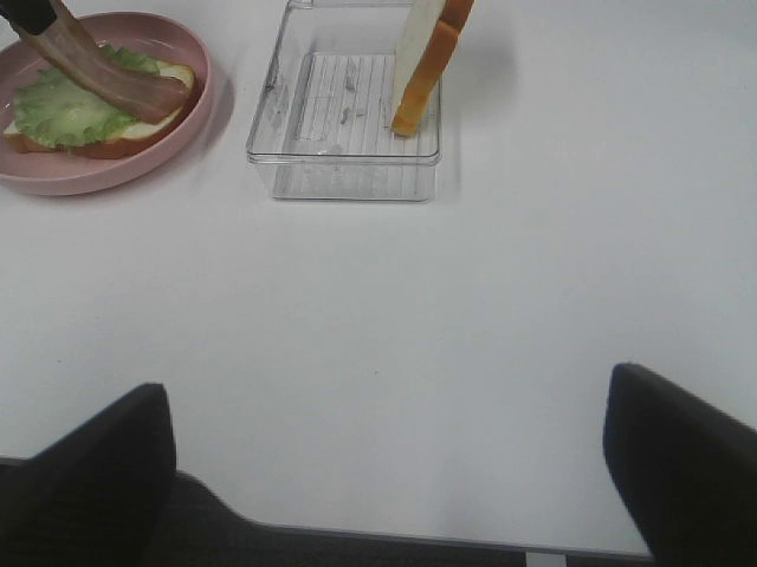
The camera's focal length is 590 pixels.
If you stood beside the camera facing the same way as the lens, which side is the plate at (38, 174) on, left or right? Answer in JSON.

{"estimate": "left"}

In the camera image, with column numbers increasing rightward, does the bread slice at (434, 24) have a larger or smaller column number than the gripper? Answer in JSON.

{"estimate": "larger"}

